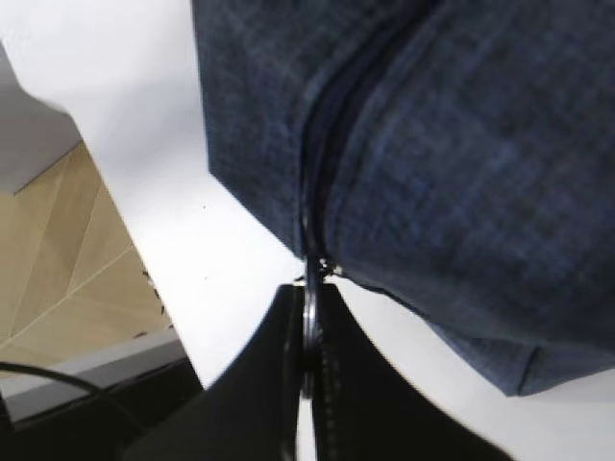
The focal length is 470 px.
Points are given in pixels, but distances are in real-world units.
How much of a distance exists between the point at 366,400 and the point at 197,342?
19.6 cm

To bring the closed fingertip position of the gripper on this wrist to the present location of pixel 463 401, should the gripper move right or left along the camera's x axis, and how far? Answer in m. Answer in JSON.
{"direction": "right", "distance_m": 0.067}

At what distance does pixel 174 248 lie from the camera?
0.882 ft

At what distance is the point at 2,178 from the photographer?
4.383 ft

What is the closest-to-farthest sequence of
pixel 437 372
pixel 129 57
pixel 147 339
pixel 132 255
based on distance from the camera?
pixel 437 372, pixel 129 57, pixel 147 339, pixel 132 255

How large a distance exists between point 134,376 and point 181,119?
2.030 ft

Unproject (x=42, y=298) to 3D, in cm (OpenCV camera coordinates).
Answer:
(-72.6, 23.2, 129.5)

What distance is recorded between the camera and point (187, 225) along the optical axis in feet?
0.887

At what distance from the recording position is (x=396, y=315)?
0.221 metres

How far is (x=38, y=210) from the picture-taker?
1379mm

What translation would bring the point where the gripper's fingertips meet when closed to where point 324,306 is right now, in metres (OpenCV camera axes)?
(0.004, -0.005, -0.021)

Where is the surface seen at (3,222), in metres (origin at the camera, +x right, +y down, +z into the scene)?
(-0.916, 0.028, 1.422)

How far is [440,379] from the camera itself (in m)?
0.208

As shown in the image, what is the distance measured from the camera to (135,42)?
1.061ft

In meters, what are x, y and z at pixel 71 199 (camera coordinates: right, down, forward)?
(-0.674, -0.039, 1.346)

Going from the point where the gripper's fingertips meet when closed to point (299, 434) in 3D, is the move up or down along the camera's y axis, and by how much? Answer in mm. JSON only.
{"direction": "down", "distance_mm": 76}

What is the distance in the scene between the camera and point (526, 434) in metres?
0.192

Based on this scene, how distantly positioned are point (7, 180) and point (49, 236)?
206 millimetres

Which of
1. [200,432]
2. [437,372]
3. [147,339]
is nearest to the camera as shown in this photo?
[200,432]

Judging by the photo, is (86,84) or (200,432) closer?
(200,432)

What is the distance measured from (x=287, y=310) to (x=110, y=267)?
125.9 centimetres

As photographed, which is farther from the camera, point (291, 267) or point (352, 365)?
point (291, 267)

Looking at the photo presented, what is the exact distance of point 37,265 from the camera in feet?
4.361

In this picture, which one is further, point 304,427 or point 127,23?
point 127,23

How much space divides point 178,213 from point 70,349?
1.145 meters

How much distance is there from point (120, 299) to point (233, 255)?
1065mm

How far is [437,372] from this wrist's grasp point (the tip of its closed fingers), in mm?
114
